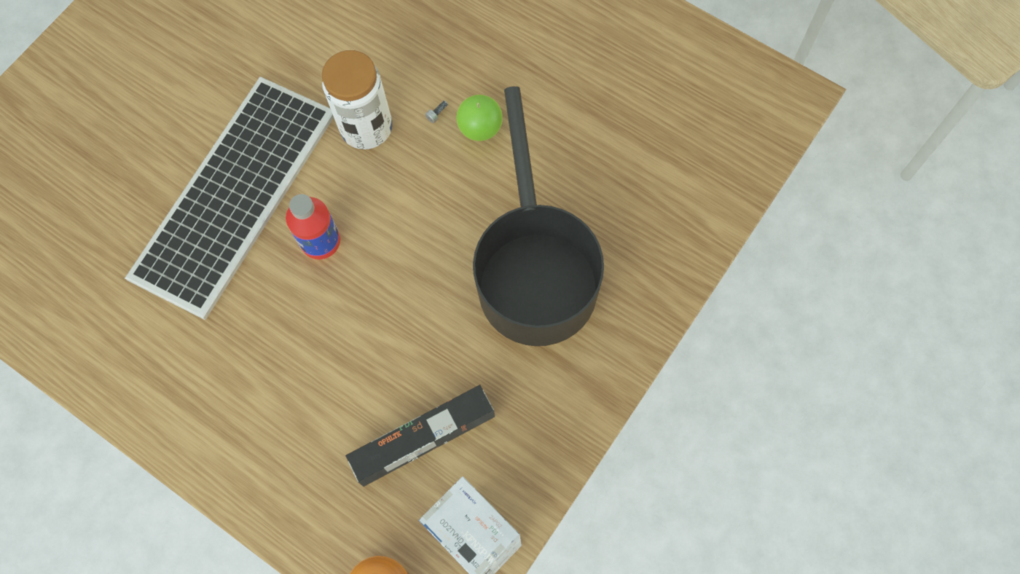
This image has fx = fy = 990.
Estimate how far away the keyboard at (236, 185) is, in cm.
144.4
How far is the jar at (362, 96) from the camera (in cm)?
133.2
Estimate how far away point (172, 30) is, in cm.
151.6
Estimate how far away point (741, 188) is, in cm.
140.7
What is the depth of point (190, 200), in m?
1.401
